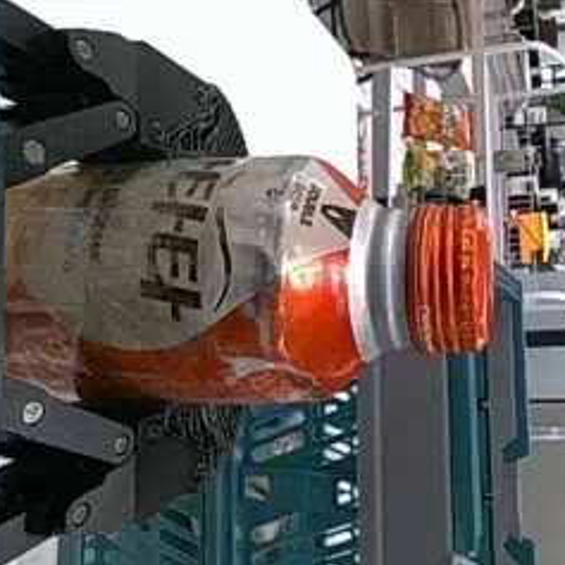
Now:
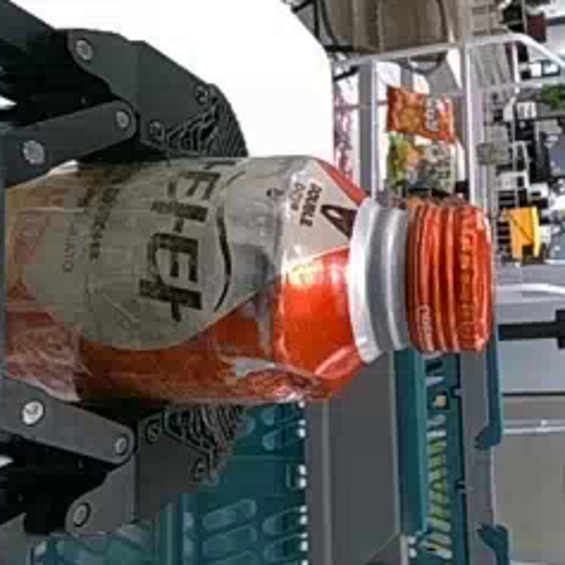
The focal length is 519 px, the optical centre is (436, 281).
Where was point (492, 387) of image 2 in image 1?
[519, 397]
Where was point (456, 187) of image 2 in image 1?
[471, 193]
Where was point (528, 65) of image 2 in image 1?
[538, 70]
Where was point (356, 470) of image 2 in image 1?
[408, 489]
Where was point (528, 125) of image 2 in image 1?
[538, 130]
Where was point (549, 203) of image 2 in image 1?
[558, 208]
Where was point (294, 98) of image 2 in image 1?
[321, 108]
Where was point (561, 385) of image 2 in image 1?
out of view
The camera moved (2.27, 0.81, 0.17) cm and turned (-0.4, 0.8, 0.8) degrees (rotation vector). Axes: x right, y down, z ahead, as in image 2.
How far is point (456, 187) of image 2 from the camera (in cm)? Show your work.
In image 1: (471, 193)
Lens distortion: small
Corrected for the turn = (471, 193) rotated by (0.4, -0.8, -0.8) degrees = (463, 189)
Disparity in x = 463 - 456 = 7 px, too small to triangulate
Depth by eye ≈ 163.0 cm
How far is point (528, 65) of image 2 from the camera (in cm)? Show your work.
In image 1: (538, 70)
Lens distortion: small
Corrected for the turn = (538, 70) rotated by (0.4, -0.8, -0.8) degrees = (528, 65)
Disparity in x = 528 - 528 = 0 px, too small to triangulate
Depth by eye ≈ 888.0 cm
